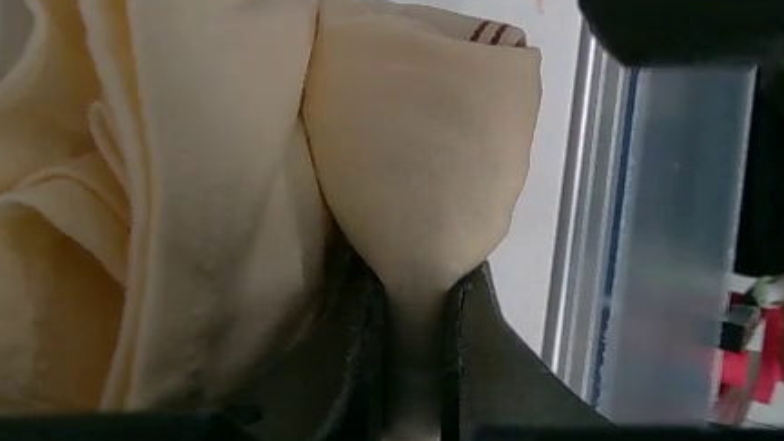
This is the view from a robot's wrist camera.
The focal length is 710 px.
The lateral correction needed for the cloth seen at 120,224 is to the left.
